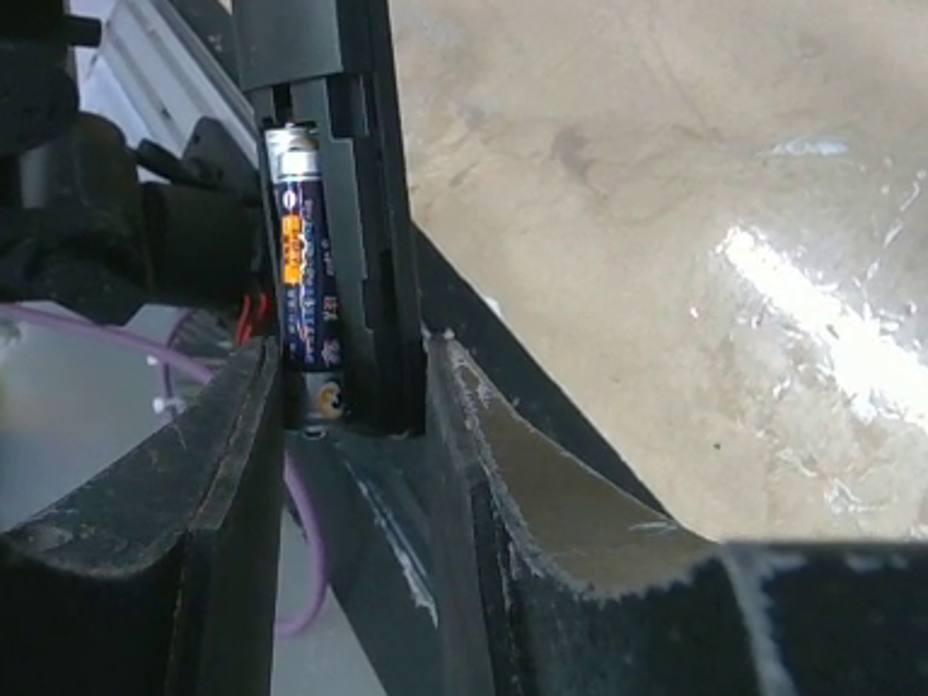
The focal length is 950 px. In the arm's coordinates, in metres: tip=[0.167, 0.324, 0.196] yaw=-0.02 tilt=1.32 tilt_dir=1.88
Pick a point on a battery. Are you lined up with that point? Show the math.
Battery: pixel (308, 276)
Where the gripper would land if it went straight down: (889, 424)
Gap right in the image ≈ 0.008 m (measured in the arm's xy plane; from this camera angle, the point appears left of the landing spot)
Gap up in the image ≈ 0.009 m
Image right, in the arm's axes = (cos(yaw), sin(yaw)) = (cos(-0.02), sin(-0.02)) = (1.000, -0.020)
Image up, in the arm's axes = (-sin(yaw), cos(yaw)) = (0.020, 1.000)
Move = gap right × image right + gap up × image up = 0.008 × (1.000, -0.020) + 0.009 × (0.020, 1.000) = (0.008, 0.009) m
New position = tip + move = (0.167, 0.324) + (0.008, 0.009) = (0.175, 0.333) m
Length of the move = √(0.008² + 0.009²) = 0.012 m
Lined up (within 0.02 m)? 0.012 < 0.02, so yes
